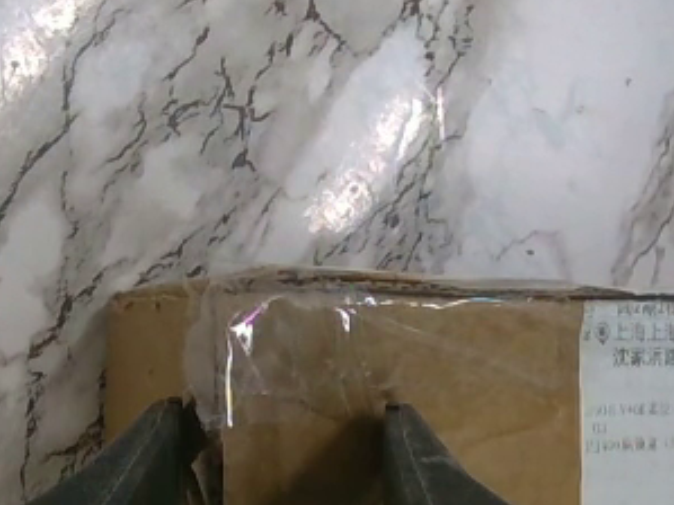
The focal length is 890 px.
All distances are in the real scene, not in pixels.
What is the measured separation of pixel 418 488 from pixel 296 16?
0.15 m

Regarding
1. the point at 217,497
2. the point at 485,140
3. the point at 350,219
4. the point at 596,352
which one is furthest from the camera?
the point at 485,140

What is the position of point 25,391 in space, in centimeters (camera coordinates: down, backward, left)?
(3.0, -18.9, 6.8)

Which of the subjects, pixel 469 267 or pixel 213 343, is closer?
pixel 213 343

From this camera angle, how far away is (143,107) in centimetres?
20.2

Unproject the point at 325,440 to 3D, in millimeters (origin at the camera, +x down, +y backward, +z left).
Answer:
(31, -142, 2)

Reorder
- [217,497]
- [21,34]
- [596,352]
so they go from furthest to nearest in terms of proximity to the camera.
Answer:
[21,34] → [596,352] → [217,497]

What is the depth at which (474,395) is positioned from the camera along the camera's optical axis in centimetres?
15.6

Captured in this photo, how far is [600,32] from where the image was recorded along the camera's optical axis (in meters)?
0.27

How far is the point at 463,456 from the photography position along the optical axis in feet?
0.51

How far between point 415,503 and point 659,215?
0.21 meters

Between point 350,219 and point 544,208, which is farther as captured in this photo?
point 544,208

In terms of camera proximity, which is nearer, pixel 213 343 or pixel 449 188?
pixel 213 343

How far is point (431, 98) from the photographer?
239 millimetres

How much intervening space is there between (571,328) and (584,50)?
12.5 centimetres

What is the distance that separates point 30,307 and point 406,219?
98 mm

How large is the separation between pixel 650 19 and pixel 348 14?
0.349 ft

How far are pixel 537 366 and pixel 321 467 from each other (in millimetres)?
48

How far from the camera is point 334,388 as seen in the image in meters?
0.14

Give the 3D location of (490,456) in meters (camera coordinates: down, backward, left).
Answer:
(0.037, -0.157, -0.028)

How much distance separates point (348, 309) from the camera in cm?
14.6

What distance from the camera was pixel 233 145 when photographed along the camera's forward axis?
0.21m

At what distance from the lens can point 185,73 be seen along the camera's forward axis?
0.21 metres
